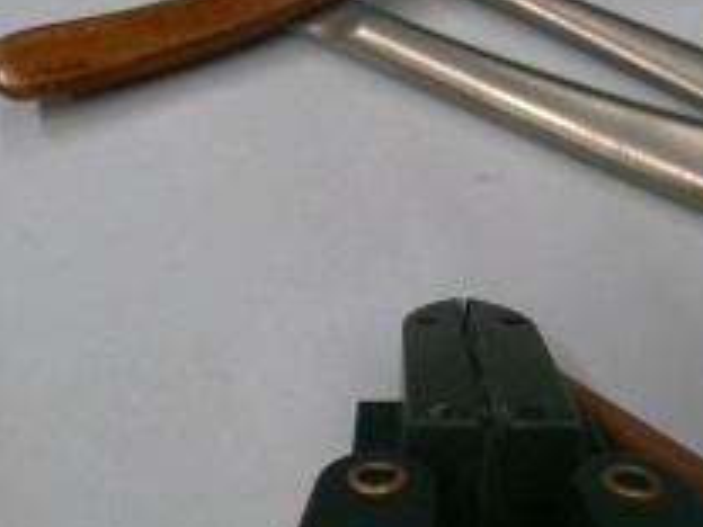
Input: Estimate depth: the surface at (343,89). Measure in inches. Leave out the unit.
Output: 6.0
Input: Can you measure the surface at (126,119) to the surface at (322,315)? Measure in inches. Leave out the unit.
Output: 2.5
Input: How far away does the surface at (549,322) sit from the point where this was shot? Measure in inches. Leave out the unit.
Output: 4.7
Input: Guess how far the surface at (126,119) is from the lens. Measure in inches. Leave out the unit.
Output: 6.2
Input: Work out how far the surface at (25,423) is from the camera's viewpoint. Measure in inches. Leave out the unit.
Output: 4.9
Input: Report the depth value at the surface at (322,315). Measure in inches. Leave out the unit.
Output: 5.0
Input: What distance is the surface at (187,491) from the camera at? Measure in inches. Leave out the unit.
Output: 4.5
